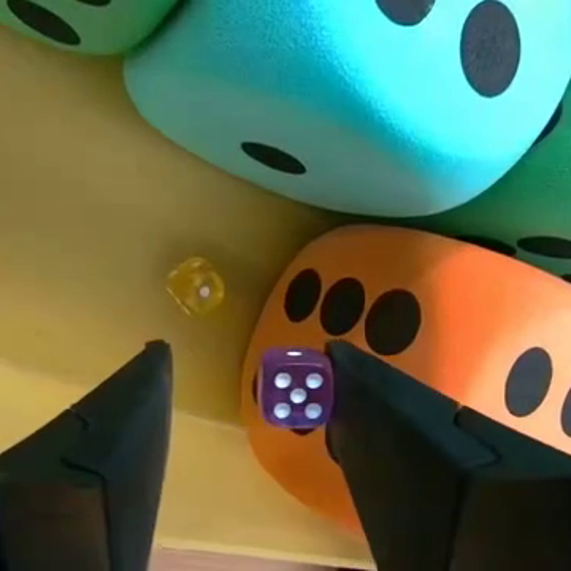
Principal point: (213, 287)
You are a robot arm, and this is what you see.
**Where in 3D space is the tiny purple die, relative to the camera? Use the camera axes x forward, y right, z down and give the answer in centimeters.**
[9.9, 1.6, 1.7]

